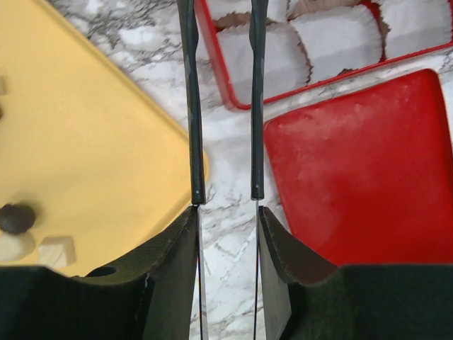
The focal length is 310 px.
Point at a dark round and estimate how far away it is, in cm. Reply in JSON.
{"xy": [14, 216], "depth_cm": 26.4}
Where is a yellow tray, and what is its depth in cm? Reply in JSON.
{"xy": [87, 159], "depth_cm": 28.7}
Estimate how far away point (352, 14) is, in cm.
29.6
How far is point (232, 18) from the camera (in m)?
0.268
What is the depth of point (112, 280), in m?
0.062
